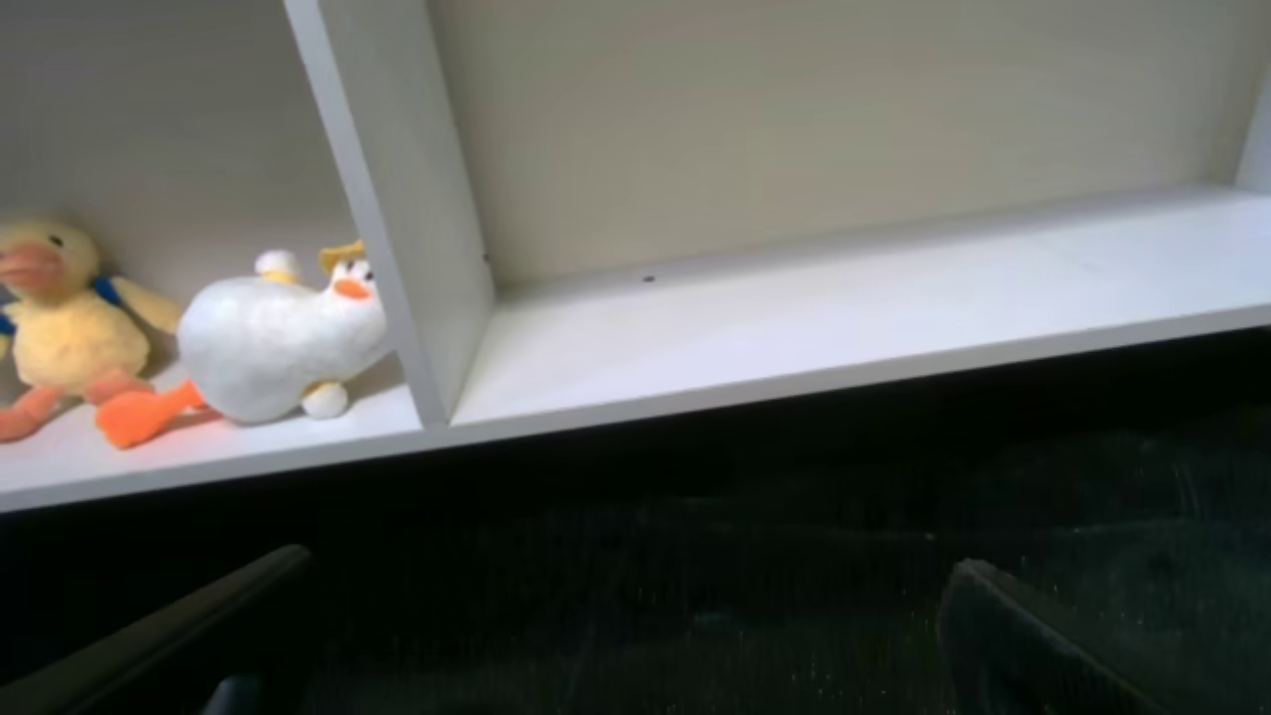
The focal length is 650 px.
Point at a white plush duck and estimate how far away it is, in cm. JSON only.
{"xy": [281, 338], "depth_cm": 33.5}
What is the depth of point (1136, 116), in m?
0.464
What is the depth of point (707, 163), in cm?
45.7
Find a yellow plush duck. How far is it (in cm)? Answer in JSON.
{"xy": [82, 346], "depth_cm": 39.4}
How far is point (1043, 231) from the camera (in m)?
0.435
